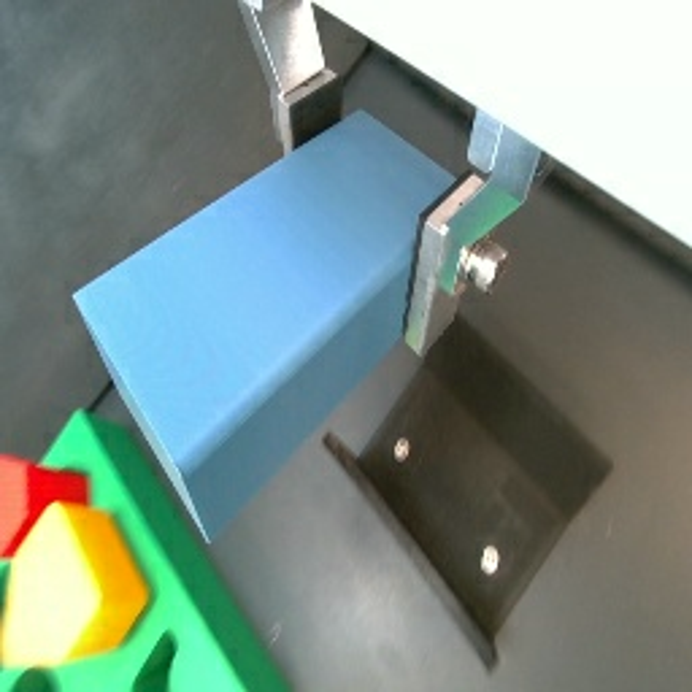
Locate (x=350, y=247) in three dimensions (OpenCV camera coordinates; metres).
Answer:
(0.004, -0.022, 0.124)

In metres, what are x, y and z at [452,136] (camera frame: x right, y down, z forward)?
(0.098, -0.137, 0.361)

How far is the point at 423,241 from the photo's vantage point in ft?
0.40

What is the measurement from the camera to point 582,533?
0.26 m

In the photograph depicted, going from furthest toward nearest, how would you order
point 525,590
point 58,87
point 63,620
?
point 58,87 > point 525,590 > point 63,620

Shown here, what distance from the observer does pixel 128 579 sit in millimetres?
261

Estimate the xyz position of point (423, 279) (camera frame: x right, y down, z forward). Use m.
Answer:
(0.025, -0.016, 0.126)

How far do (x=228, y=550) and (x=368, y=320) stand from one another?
250mm

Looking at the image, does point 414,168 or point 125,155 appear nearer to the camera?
point 414,168

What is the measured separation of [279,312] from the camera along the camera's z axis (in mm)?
110

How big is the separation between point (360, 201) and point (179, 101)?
29.8 cm

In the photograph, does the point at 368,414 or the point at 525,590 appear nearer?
the point at 525,590

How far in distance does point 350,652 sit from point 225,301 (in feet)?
0.77

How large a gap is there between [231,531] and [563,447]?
23.7 cm

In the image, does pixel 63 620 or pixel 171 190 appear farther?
pixel 171 190

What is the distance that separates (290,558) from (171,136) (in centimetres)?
28.3

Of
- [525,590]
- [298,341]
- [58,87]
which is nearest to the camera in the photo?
[298,341]

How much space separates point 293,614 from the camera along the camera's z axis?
296 mm

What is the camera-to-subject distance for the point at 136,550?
0.947 ft

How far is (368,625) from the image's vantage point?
280 millimetres

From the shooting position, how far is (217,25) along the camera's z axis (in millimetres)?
361

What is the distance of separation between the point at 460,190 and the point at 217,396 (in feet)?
0.26

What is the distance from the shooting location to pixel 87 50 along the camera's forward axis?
33.7 cm
